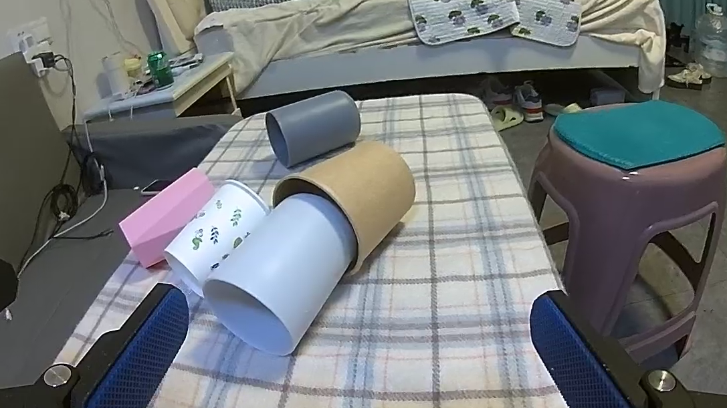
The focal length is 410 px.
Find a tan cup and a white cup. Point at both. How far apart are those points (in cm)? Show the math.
Tan cup: pixel (366, 181), depth: about 30.2 cm
White cup: pixel (273, 286), depth: about 22.7 cm
Offset across the image: about 8.0 cm
Depth offset = 30.2 - 22.7 = 7.5 cm
Total distance = sqrt(offset across the image^2 + depth offset^2) = sqrt(8.0^2 + 7.5^2) = 11.0 cm
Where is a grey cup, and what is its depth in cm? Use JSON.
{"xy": [314, 127], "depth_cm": 47.1}
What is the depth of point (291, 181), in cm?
30.3
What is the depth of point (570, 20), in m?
1.335
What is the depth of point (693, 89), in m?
1.733
